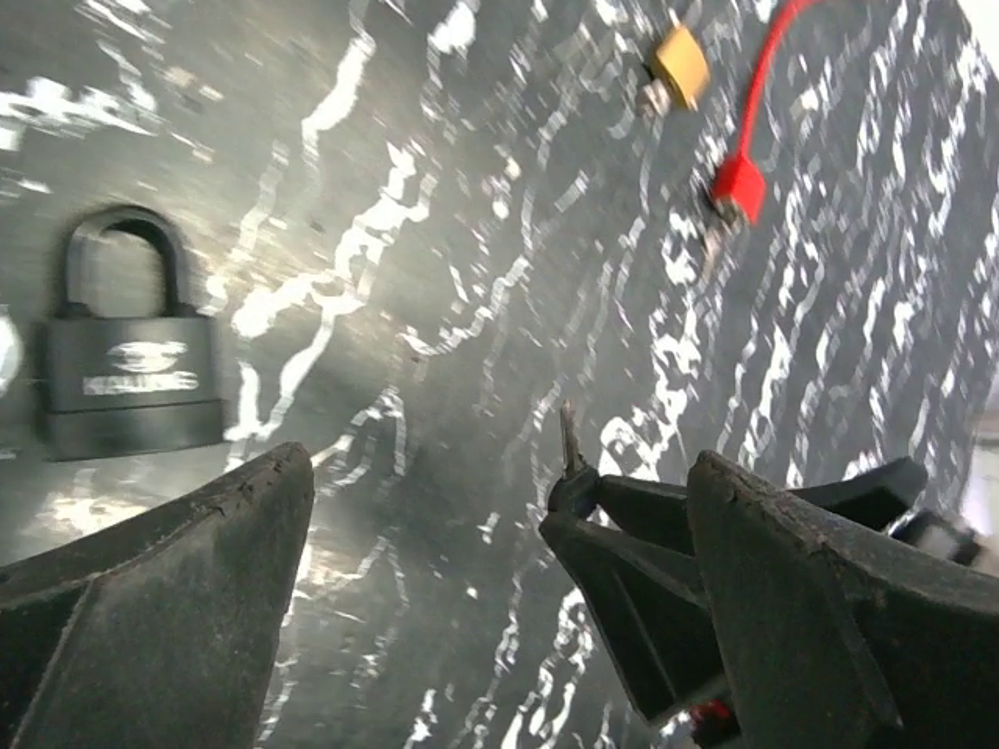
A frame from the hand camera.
Suppose the black padlock seen at (131, 386) gets bumped leftward in the photo. Does that move it toward the centre?
No.

If the photo were rotated 90 degrees clockwise, which would be further left: the black padlock seen at (131, 386) or the small brass padlock seen at (678, 66)?
The black padlock.

Using pixel coordinates with the origin at the top-left corner, does the small brass padlock seen at (678, 66) have a larger x value than the black padlock seen at (131, 386)?
Yes.

If someone said the black padlock seen at (131, 386) is farther from the camera than the small brass padlock seen at (678, 66), would they be right or wrong?
Wrong.

